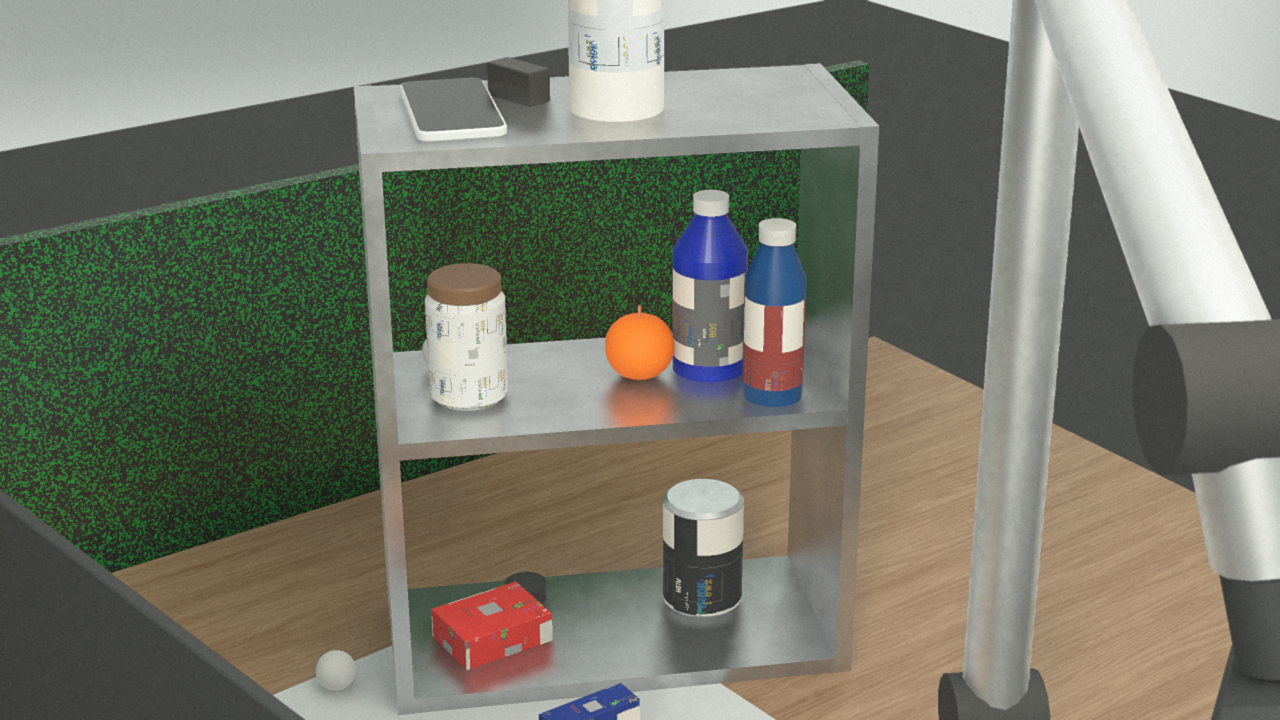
In the actual world, the bottle at (774, 319) is how far from the phone at (452, 110)?

0.31 m

Give me the range from the camera to the spot at (56, 161).

5.69 m

Is the camera more than 1.2 m away from the bottle at (774, 319)?

Yes

Which has the larger distance to the camera, the jar at (466, 337) or the spot at (104, 471)?

The spot at (104, 471)

depth of the phone at (452, 110)

1.50 m

Quick one: depth of the block at (518, 81)?

1.54 m

